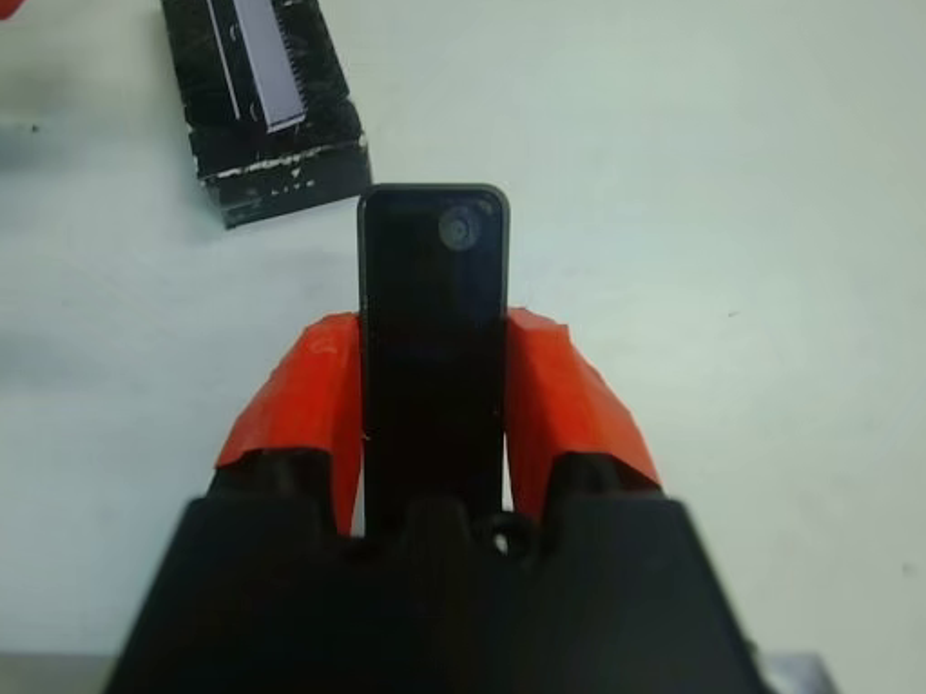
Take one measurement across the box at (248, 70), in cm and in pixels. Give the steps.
Physical span ~ 5.1 cm
Edge pixels: (181, 86), (334, 50)
Span in pixels = sqrt((334 - 181)**2 + (86 - 50)**2) = 157 px
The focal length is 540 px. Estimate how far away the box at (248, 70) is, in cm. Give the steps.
Distance = focal length * physical span / span in pixels = 540 * 5.1 / 157 = 17.5 cm
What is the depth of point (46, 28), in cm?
21.9
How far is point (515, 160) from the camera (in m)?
0.196
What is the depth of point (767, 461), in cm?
16.1
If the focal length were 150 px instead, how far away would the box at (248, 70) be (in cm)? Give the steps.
Distance = focal length * physical span / span in pixels = 150 * 5.1 / 157 = 4.9 cm
